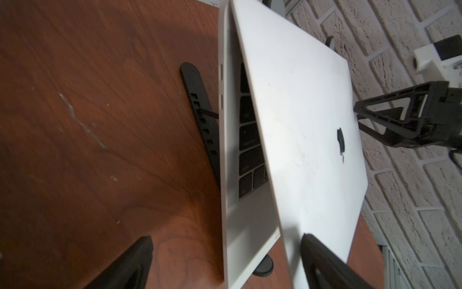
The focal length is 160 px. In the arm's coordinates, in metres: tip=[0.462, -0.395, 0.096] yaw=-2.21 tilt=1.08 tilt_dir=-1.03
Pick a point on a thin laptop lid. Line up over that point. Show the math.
Thin laptop lid: at (299, 125)
Where the gripper would land: (180, 240)
Gap right in the image ≈ 0.033 m
Gap up in the image ≈ 0.067 m
Image right, in the arm's axes = (cos(yaw), sin(yaw)) = (cos(-2.21), sin(-2.21)) = (-0.597, -0.803)
Image up, in the arm's axes = (-sin(yaw), cos(yaw)) = (0.803, -0.597)
Move = gap right * image right + gap up * image up = 0.033 * (-0.597, -0.803) + 0.067 * (0.803, -0.597) = (0.034, -0.066) m
New position = tip + move = (0.462, -0.395) + (0.034, -0.066) = (0.496, -0.461) m
Distance to move = sqrt(0.034^2 + (-0.066)^2) = 0.074 m
Lined up to begin with (within 0.02 m)? 0.074 >= 0.02, so no
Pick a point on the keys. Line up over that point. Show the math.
Keys: at (249, 140)
Where the gripper would land: (180, 240)
Gap right in the image ≈ 0.012 m
Gap up in the image ≈ 0.063 m
Image right, in the arm's axes = (cos(yaw), sin(yaw)) = (cos(-2.21), sin(-2.21)) = (-0.597, -0.803)
Image up, in the arm's axes = (-sin(yaw), cos(yaw)) = (0.803, -0.597)
Move = gap right * image right + gap up * image up = 0.012 * (-0.597, -0.803) + 0.063 * (0.803, -0.597) = (0.043, -0.047) m
New position = tip + move = (0.462, -0.395) + (0.043, -0.047) = (0.505, -0.442) m
Distance to move = sqrt(0.043^2 + (-0.047)^2) = 0.064 m
Lined up to begin with (within 0.02 m)? 0.064 >= 0.02, so no
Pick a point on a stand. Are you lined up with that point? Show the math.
Stand: at (200, 107)
Where the gripper would land: (180, 240)
Gap right in the image ≈ 0.002 m
Gap up in the image ≈ 0.141 m
Image right, in the arm's axes = (cos(yaw), sin(yaw)) = (cos(-2.21), sin(-2.21)) = (-0.597, -0.803)
Image up, in the arm's axes = (-sin(yaw), cos(yaw)) = (0.803, -0.597)
Move = gap right * image right + gap up * image up = 0.002 * (-0.597, -0.803) + 0.141 * (0.803, -0.597) = (0.112, -0.086) m
New position = tip + move = (0.462, -0.395) + (0.112, -0.086) = (0.574, -0.481) m
Distance to move = sqrt(0.112^2 + (-0.086)^2) = 0.141 m
Lined up (within 0.02 m)? 0.141 >= 0.02, so no
